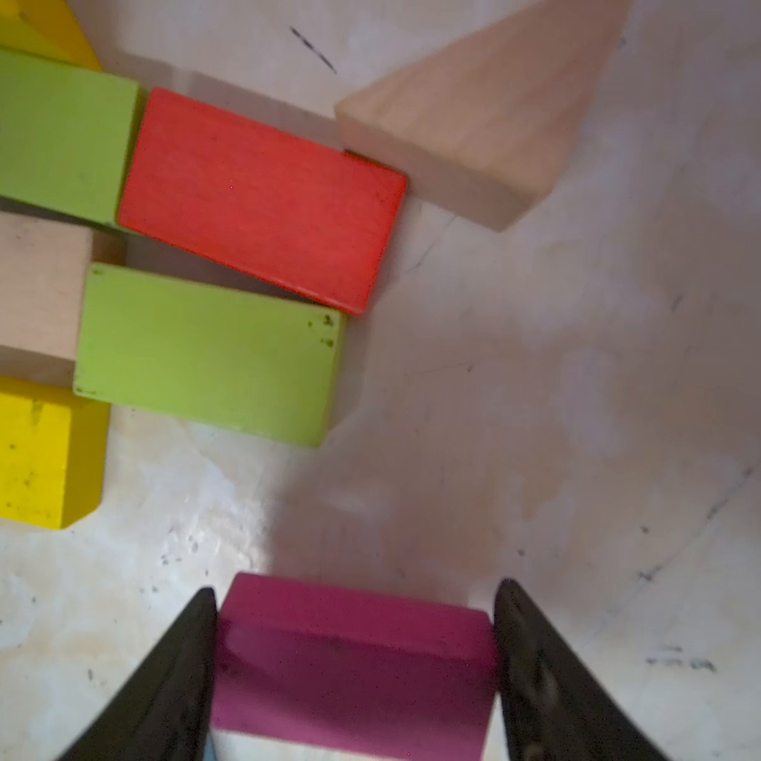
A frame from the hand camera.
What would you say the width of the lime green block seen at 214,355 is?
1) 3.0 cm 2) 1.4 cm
1
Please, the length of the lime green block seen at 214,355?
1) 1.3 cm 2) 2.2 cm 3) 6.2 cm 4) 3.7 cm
3
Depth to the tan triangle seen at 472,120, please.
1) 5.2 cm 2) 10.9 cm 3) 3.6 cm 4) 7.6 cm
4
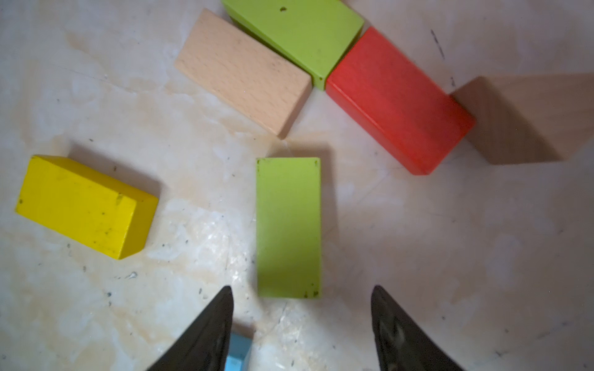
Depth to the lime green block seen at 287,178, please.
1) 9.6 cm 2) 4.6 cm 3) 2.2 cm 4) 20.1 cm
1
